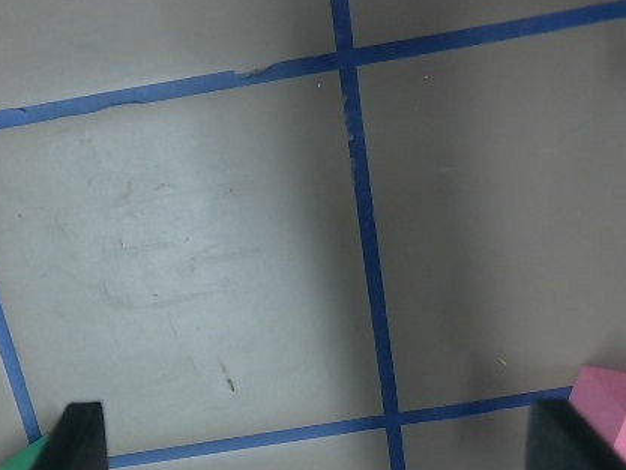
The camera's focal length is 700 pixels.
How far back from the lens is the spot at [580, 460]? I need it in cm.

12.2 centimeters

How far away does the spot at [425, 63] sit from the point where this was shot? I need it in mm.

407 millimeters

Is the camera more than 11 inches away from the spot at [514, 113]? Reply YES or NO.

YES

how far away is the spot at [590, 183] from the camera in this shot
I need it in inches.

17.1 inches

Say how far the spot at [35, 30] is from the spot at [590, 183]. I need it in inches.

13.3 inches

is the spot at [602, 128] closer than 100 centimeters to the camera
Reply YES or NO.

YES

